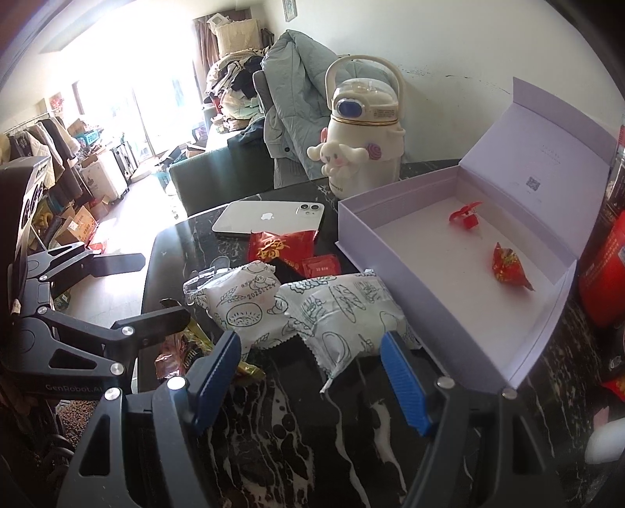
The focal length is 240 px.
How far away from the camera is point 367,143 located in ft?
0.76

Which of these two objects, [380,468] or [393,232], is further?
[393,232]

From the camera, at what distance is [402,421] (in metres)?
0.15

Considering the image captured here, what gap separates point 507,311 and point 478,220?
15.2 cm

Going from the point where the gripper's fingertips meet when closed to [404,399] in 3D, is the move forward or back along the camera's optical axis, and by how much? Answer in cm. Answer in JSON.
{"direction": "back", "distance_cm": 5.0}

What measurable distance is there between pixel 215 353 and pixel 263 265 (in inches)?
5.25

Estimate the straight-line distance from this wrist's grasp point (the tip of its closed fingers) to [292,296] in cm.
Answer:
5.2

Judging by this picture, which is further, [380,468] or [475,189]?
[475,189]

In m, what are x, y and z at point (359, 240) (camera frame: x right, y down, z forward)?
(0.047, -0.028, 0.222)

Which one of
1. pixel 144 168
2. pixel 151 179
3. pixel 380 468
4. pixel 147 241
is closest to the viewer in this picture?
pixel 380 468

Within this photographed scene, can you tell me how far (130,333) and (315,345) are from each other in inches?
4.62

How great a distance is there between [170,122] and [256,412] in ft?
13.02

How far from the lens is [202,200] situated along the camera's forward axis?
1.02m

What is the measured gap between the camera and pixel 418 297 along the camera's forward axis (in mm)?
171

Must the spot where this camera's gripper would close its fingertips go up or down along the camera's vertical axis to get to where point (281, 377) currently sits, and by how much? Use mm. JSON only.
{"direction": "down", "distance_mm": 52}

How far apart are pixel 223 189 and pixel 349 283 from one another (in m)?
1.03

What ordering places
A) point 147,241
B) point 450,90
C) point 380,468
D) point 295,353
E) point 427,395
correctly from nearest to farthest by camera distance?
point 427,395 → point 380,468 → point 295,353 → point 450,90 → point 147,241

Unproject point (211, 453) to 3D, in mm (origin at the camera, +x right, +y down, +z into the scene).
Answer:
(-80, 148, 141)

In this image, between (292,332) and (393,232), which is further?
(393,232)

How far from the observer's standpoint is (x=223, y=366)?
91mm

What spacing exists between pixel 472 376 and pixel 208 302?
22.3cm

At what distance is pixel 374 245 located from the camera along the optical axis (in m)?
0.20

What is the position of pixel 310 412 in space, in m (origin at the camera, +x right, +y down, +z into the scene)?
(0.000, 0.110, 0.164)

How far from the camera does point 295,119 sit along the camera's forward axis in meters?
0.66

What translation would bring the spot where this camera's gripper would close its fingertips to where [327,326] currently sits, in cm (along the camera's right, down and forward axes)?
(0.9, -0.1, 2.0)

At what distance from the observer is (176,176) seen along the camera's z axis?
2.938 ft

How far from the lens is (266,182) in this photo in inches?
42.21
